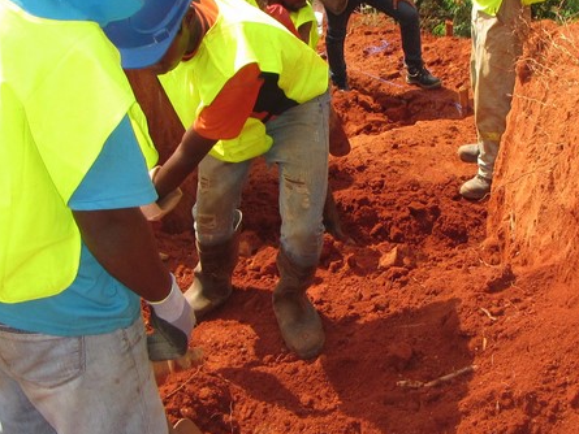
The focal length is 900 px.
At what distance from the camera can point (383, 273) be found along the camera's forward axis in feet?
14.9

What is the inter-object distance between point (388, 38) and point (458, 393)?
5803mm

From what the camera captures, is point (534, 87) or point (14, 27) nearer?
point (14, 27)

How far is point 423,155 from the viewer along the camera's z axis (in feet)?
20.7

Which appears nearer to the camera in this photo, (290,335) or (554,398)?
(554,398)

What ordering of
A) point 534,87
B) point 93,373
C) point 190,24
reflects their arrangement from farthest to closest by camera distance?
point 534,87
point 190,24
point 93,373

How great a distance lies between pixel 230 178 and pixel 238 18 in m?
0.83

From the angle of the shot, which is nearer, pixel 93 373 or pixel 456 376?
pixel 93 373

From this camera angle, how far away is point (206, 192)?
3995mm

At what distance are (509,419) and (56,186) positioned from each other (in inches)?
74.6

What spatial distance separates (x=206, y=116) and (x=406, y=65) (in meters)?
4.84

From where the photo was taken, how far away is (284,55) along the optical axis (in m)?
3.47

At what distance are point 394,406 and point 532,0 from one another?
297 cm

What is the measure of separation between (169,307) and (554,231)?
2196 millimetres

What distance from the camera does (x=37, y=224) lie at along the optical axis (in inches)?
83.1

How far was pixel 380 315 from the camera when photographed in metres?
4.12

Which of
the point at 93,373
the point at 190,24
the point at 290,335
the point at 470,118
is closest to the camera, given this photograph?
the point at 93,373

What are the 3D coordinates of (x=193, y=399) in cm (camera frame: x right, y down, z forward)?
(-37, 71, 363)

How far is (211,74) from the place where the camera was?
3275 mm

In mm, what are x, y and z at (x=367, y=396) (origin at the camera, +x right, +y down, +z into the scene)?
(315, 714, 3607)

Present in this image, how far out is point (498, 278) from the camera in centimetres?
393

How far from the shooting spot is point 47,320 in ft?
7.48

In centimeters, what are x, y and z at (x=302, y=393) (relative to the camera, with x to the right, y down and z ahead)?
(6, 71, 371)
